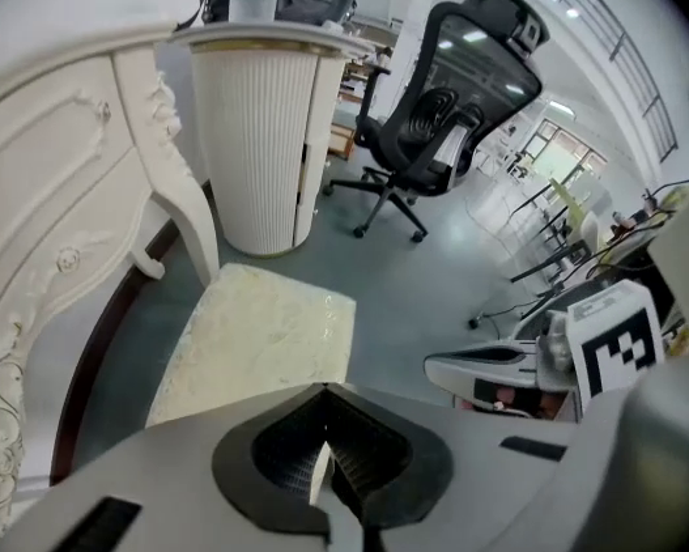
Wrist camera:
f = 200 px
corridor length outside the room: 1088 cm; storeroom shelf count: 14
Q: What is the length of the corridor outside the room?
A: 1088 cm
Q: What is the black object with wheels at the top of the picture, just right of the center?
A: A mesh-backed office chair
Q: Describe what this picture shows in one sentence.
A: A wide-angle view from a gripper shows an office-like room with ornate white furniture, a ribbed white cabinet, a black swivel chair and a cluttered area on the right.
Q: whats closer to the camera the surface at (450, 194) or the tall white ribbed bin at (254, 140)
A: The tall white ribbed bin at (254, 140) is the nearer one.
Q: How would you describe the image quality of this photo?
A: It is somewhat soft and low in detail, with strong wide-angle distortion.
